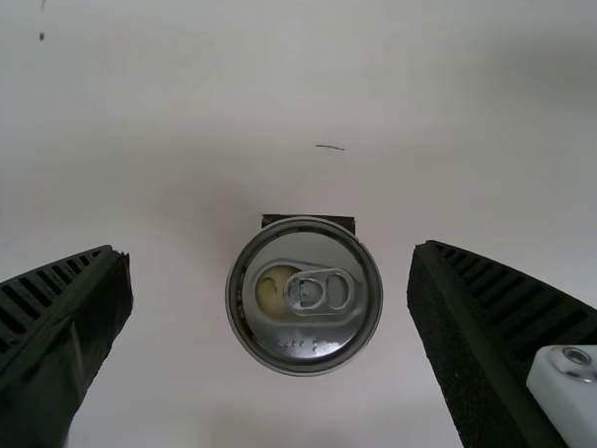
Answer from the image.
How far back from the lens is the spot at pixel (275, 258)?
approx. 14.1 cm
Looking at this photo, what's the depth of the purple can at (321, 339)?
approx. 13.6 cm
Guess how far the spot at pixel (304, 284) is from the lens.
approx. 13.9 cm
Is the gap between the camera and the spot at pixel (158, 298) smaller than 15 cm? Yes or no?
no
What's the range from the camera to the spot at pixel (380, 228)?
approx. 29.4 cm
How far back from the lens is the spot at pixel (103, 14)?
approx. 31.9 cm
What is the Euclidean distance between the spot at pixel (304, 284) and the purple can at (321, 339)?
approx. 2.0 cm
